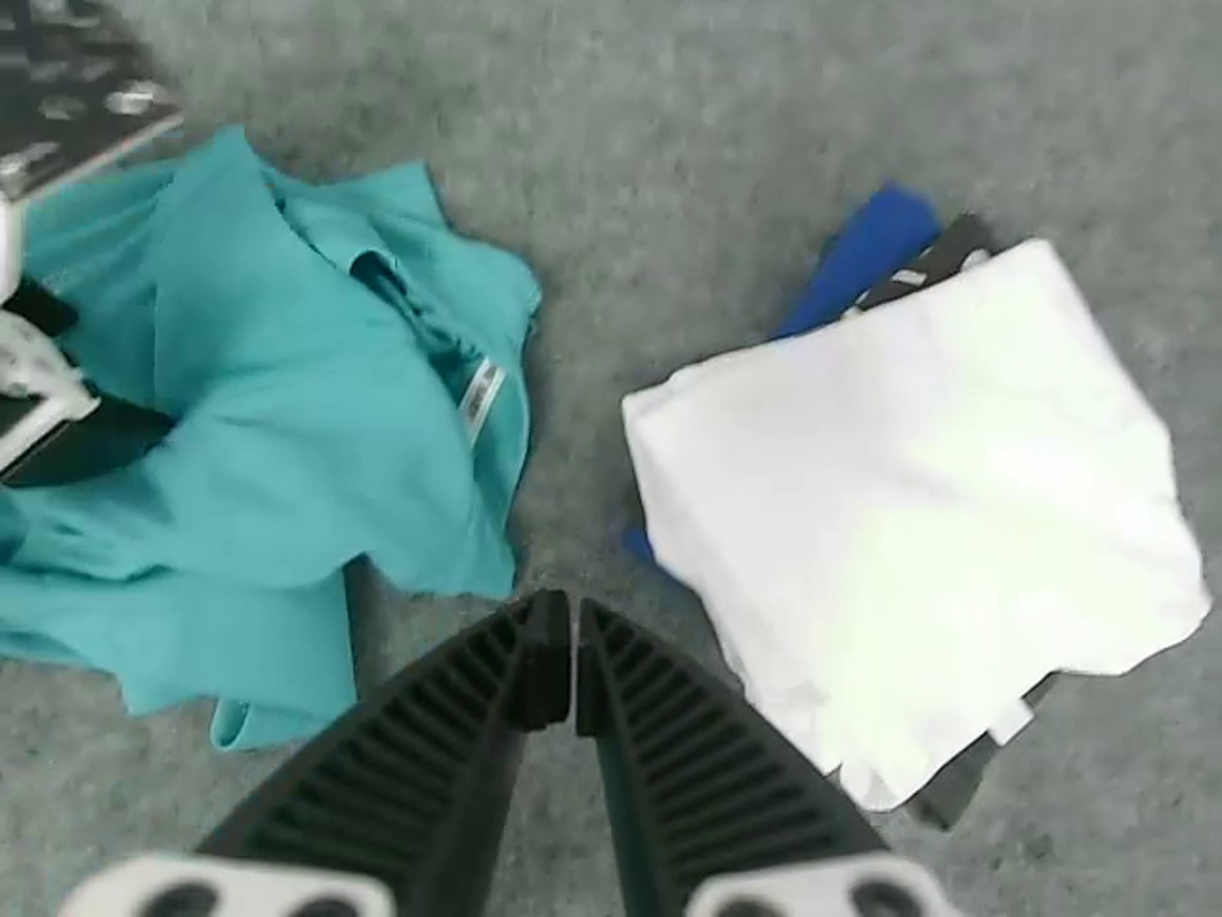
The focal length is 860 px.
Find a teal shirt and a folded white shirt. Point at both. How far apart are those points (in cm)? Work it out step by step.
Teal shirt: at (251, 440), depth ≈ 26.1 cm
Folded white shirt: at (917, 518), depth ≈ 27.1 cm
Gap across the image ≈ 20.6 cm
Depth gap = 27.1 - 26.1 = 1.0 cm
Straight-line distance = √(gap across the image² + depth gap²) = √(20.6² + 1.0²) = 20.6 cm
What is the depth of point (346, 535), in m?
0.264
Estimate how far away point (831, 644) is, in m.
0.259
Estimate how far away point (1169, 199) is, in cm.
37.1
